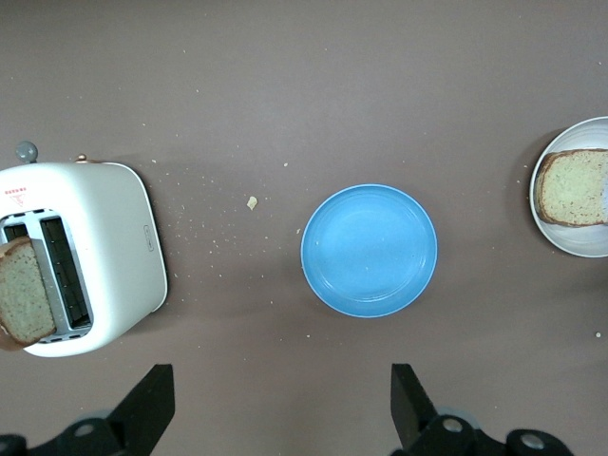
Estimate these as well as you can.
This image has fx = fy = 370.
Prompt: What's farther from the viewpoint: the spot at x=480, y=417 or the spot at x=184, y=39?
Response: the spot at x=480, y=417

Prompt: Is the spot at x=115, y=206 nearer than 7.4 inches to the camera or not? True or false?
Response: false

Prompt: how far apart the spot at x=115, y=206 and the spot at x=480, y=417
Response: about 24.9 inches

Prompt: Please tell me the depth of the spot at x=143, y=136 as seen from the camera.
Response: about 21.2 inches

Prompt: Tell me the distance between the camera and the spot at x=475, y=121.
Response: about 20.7 inches

Prompt: How far into the scene is the spot at x=356, y=400, counting from the camera?
Response: about 23.5 inches

Prompt: how far away is the spot at x=485, y=392 from the camera in this shot
Response: about 23.2 inches

Prompt: distance the spot at x=485, y=392 and the spot at x=356, y=400
Response: about 8.2 inches

